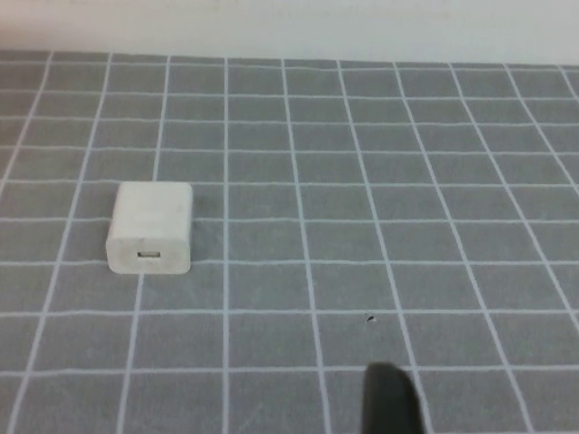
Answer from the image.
I'd like the distance from the camera to the point at (420, 175). Round it.
Approximately 48cm
Can you tell how far the point at (269, 253) is from the camera? Round it.
Approximately 42cm
What distance separates the point at (471, 74) from the camera? Round it.
Approximately 59cm
What's the z-distance of the point at (14, 236) from the camera? Round it.
Approximately 41cm
What's the camera's distance to the point at (400, 188)? Round it.
Approximately 47cm
Determine whether the point at (533, 104) or the point at (68, 263) is closer to the camera.
The point at (68, 263)
how far is it the point at (68, 263) to the point at (400, 188)
Round it.
Approximately 22cm
